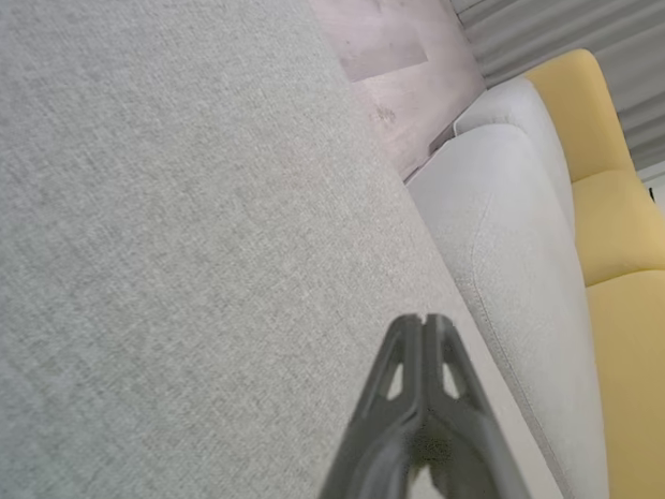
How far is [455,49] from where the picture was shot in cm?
287.8

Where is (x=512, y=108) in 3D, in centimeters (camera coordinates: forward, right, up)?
(172.0, 59.9, 47.4)

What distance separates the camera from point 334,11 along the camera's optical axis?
58.48 inches

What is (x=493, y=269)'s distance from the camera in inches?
25.51

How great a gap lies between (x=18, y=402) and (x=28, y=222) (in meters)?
0.044

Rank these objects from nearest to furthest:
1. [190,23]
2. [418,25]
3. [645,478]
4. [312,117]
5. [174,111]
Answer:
[174,111], [190,23], [312,117], [645,478], [418,25]

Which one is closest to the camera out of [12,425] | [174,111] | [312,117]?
[12,425]

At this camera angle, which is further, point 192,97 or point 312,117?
point 312,117

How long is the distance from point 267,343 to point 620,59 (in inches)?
143.81

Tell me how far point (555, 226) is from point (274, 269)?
3.503 feet

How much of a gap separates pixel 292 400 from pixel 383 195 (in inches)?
6.99

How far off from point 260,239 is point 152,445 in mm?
88

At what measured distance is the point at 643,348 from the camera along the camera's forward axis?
1182 millimetres

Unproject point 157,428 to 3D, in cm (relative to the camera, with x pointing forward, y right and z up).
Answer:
(14.5, -4.7, -4.8)

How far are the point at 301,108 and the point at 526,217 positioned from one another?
704 mm

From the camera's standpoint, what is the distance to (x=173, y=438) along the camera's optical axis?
0.484ft

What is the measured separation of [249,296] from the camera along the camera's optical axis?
191 millimetres

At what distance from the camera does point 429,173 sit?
1108 mm

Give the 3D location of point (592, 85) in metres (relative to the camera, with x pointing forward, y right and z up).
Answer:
(2.490, 1.285, 0.825)

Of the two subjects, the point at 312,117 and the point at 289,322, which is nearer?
the point at 289,322

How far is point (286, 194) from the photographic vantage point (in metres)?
0.236

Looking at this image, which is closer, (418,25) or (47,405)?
(47,405)

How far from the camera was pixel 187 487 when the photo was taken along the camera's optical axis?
0.145m
